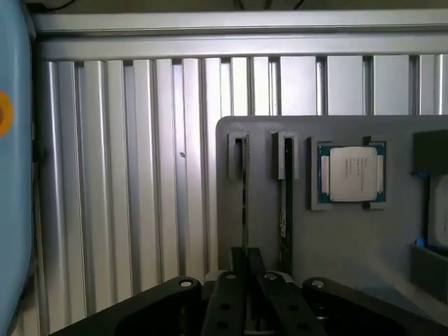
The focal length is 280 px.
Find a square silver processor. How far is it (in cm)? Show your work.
Position in the image: (353, 167)
Opposite edges: (355, 146), (355, 201)
Apparent size = 201 − 146 = 55 px
Actual size ≈ 4.2 cm
Distance = focal length × actual size / apparent size = 280 × 4.2 / 55 = 21.4 cm
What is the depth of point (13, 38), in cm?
18.2
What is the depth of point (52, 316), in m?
0.231
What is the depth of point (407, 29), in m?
0.231
